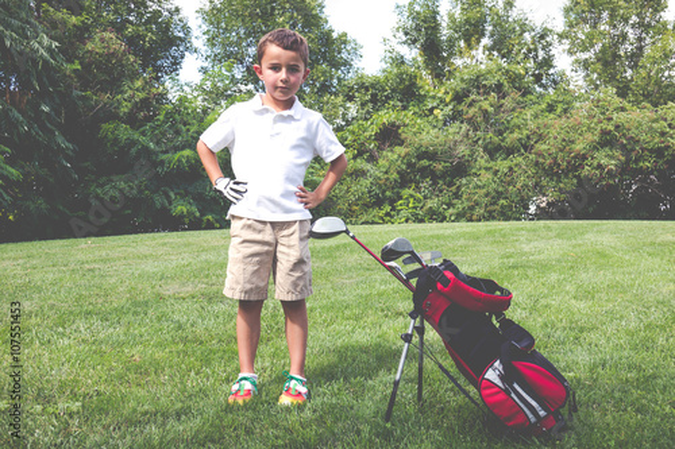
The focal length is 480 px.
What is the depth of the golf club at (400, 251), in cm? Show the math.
Edge pixels: (380, 258), (425, 263)
Actual size ≈ 18.9 cm
Apparent size = √((425 − 380)² + (263 − 258)²) = 45 px
Distance = focal length × actual size / apparent size = 480 × 18.9 / 45 = 201.6 cm
